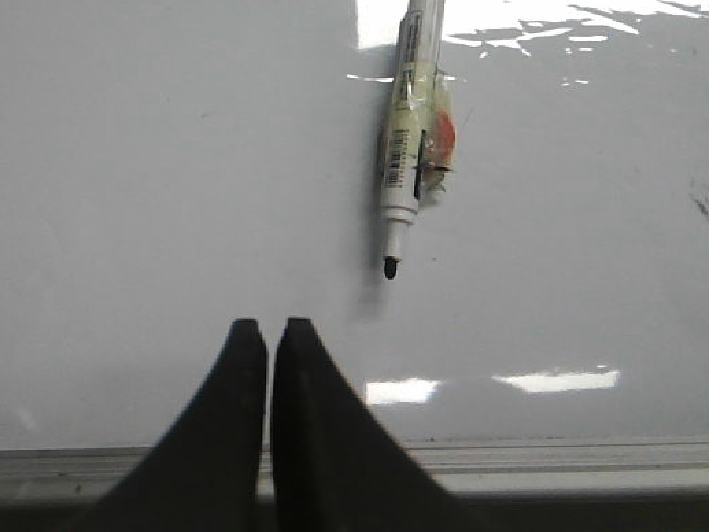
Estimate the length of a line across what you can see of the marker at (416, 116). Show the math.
Actual size ~ 1.8 cm
Edge pixels: (388, 112), (434, 119)
Size in pixels = sqrt((434 - 388)**2 + (119 - 112)**2) = 47 px
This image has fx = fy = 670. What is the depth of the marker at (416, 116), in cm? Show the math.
Distance from the camera = focal length * actual size / size in pixels = 670 * 1.8 / 47 = 25.7 cm
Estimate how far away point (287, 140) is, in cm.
28.4
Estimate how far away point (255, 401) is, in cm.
8.6
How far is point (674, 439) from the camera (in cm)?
23.9
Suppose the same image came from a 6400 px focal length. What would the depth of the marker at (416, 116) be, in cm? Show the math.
Distance from the camera = focal length * actual size / size in pixels = 6400 * 1.8 / 47 = 245.1 cm
